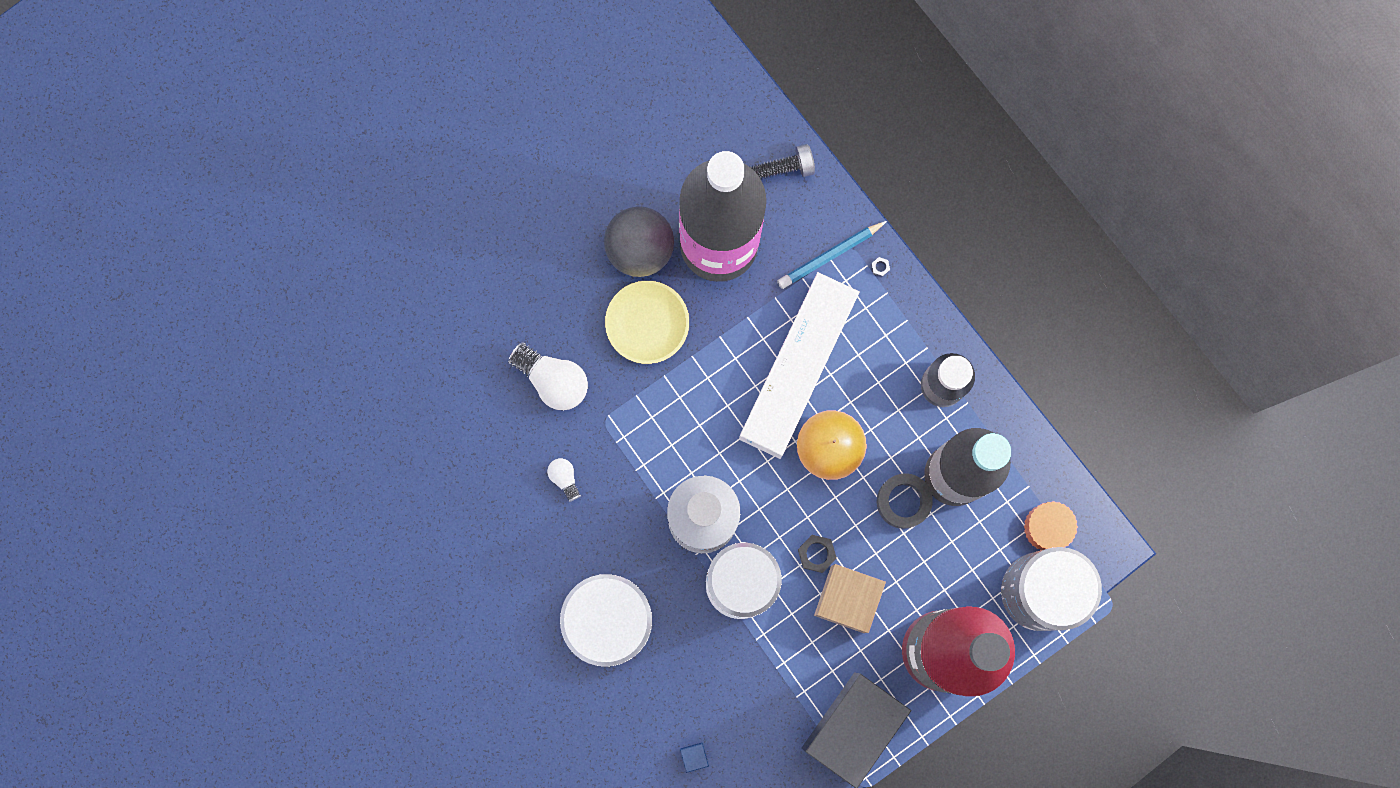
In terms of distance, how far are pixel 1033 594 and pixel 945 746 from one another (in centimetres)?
77.4

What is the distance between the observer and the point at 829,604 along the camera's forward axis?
183.0 centimetres

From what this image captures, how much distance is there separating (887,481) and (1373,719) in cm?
98.1

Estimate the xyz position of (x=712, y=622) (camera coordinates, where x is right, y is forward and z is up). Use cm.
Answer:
(1.2, 187.8, -21.6)

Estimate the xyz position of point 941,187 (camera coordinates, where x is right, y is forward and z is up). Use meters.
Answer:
(0.314, 2.590, 0.269)

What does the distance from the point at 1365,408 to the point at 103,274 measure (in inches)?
61.98

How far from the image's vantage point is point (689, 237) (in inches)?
69.96

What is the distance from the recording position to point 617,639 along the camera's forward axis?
1840mm

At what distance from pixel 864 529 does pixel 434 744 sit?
452mm

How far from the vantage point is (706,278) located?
6.277 ft

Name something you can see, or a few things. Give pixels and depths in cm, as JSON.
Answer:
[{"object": "bulb", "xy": [564, 477], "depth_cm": 187.2}, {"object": "box", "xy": [798, 365], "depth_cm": 187.1}]

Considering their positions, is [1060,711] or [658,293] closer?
[658,293]

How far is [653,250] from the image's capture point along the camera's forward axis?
1.861 m

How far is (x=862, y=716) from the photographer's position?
1800mm

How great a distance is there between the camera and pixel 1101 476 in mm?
2545

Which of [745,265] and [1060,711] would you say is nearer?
[745,265]

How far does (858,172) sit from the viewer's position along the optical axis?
102.04 inches
